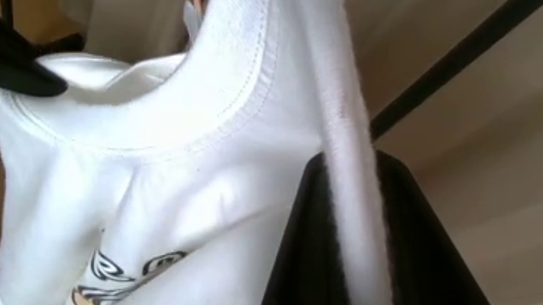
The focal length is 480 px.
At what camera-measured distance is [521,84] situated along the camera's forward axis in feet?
1.895

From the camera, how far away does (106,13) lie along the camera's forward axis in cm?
121.2

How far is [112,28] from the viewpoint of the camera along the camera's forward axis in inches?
49.00

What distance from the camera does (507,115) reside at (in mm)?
617

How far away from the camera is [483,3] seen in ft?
1.832

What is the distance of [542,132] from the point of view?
591 mm

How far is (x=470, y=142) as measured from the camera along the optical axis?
0.689m

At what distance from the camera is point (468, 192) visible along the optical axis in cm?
74.3

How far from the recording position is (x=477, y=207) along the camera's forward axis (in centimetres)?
74.6
